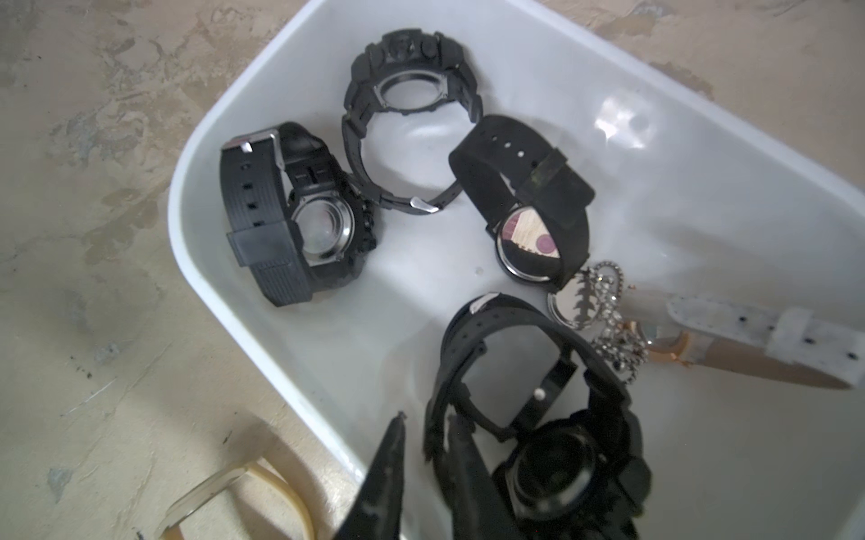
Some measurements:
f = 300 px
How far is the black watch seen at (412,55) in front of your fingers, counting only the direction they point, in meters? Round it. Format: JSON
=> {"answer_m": 0.11}
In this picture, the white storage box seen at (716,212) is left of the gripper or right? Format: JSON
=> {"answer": "right"}
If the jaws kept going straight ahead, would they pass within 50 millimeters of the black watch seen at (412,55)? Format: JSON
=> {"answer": false}
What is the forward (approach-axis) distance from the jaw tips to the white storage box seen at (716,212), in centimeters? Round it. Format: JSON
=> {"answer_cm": 6}
